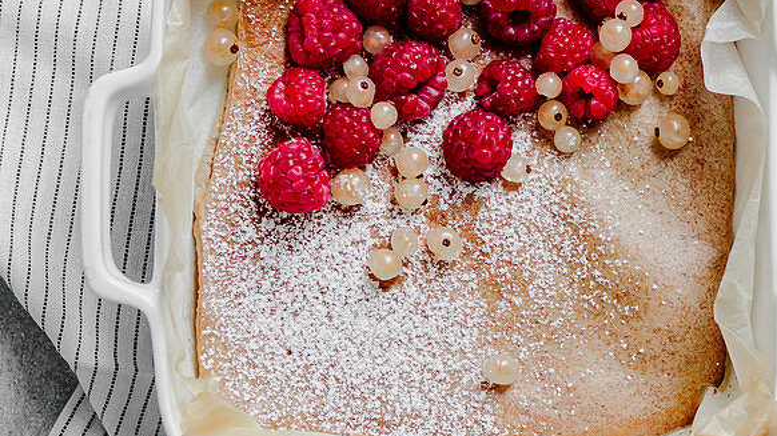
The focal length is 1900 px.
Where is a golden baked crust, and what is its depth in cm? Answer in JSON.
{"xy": [517, 264], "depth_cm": 61.5}
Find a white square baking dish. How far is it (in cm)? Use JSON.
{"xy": [753, 55], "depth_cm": 60.6}
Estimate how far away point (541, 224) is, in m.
0.616
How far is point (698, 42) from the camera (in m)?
0.619
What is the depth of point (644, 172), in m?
0.617
